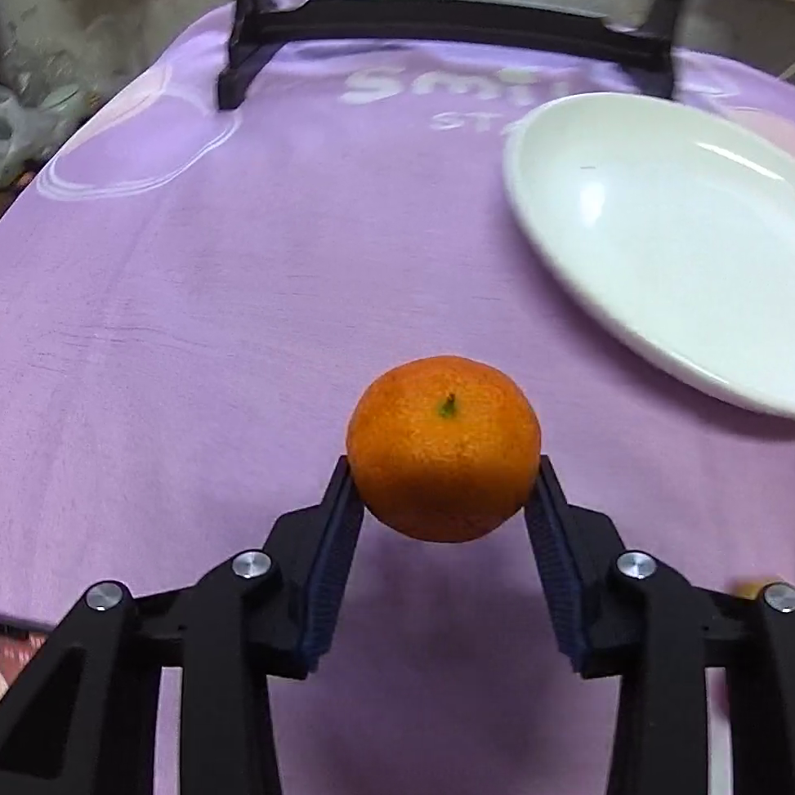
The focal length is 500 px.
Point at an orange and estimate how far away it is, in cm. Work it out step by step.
Pixel: (442, 441)
Edge pixels: (346, 448), (540, 448)
Apparent size = 540 - 346 = 194 px
Actual size ~ 4.2 cm
Depth = focal length * actual size / apparent size = 500 * 4.2 / 194 = 10.8 cm
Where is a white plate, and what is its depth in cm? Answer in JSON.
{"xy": [728, 264], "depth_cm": 24.4}
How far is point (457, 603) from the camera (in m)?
0.147
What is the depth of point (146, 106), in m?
0.307
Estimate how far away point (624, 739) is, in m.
0.048
